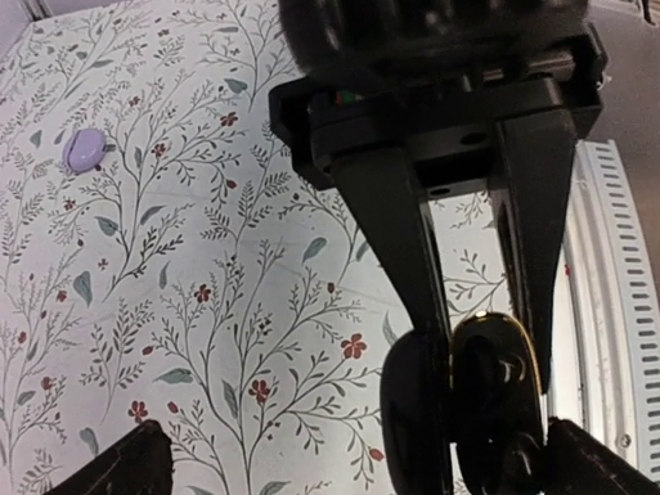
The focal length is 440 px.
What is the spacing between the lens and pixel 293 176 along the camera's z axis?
14.69 inches

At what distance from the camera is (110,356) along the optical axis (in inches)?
12.24

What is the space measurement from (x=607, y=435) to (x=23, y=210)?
56.3 cm

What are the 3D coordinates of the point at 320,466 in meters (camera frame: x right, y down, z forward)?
(-0.007, 0.146, 0.269)

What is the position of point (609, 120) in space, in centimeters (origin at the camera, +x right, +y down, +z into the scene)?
(29.4, -13.3, 38.5)

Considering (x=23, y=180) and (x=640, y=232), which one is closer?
(x=640, y=232)

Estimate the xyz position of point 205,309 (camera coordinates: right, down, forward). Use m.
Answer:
(-0.095, 0.047, 0.325)

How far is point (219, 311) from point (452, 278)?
177 mm

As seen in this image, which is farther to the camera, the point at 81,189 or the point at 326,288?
the point at 81,189

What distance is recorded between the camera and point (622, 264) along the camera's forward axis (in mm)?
313

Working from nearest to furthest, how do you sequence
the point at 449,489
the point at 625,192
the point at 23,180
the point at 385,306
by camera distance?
the point at 449,489 < the point at 385,306 < the point at 625,192 < the point at 23,180

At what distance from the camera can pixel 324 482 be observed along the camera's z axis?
264 millimetres

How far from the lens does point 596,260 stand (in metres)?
0.317

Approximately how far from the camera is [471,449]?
0.332 ft

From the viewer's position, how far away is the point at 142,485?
0.083 meters

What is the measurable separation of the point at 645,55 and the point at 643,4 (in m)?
0.139

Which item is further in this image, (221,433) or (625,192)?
(625,192)

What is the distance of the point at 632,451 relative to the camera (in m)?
0.246

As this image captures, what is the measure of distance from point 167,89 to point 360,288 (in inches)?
12.18

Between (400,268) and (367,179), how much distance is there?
2.5cm

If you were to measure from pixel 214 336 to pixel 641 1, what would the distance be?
2.373 feet

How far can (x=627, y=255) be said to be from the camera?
316mm

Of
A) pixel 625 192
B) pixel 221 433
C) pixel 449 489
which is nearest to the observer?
pixel 449 489
